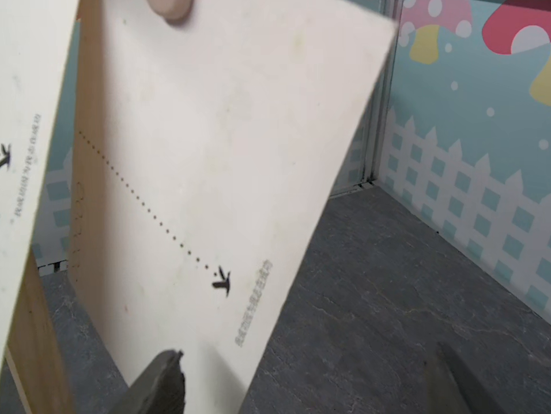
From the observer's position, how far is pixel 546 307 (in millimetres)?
600

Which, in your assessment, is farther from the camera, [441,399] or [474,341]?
[474,341]

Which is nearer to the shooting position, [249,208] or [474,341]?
[249,208]

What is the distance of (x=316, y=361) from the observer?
511 millimetres

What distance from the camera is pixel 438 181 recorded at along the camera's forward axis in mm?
745

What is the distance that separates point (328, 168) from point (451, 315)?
56.6 cm

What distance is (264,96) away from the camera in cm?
8.8

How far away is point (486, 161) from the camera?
0.641 metres

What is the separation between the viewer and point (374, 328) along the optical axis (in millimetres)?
551

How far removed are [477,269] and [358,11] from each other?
2.214ft

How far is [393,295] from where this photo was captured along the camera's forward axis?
60.1cm

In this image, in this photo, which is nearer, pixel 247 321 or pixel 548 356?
pixel 247 321

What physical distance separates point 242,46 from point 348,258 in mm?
601

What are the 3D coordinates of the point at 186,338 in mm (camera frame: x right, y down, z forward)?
(-26, 35, 121)

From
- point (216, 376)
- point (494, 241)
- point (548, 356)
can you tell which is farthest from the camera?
point (494, 241)

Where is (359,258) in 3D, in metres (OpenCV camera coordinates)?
(0.144, 0.078, 0.663)

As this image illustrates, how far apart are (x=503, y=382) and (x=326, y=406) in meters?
0.224

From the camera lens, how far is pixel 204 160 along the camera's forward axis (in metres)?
0.106

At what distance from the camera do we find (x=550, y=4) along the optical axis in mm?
489

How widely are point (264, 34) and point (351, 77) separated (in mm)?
23

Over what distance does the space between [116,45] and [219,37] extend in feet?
0.161

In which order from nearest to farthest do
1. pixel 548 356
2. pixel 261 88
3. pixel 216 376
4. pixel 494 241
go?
1. pixel 261 88
2. pixel 216 376
3. pixel 548 356
4. pixel 494 241

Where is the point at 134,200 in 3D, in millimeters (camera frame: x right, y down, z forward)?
(-46, -3, 132)
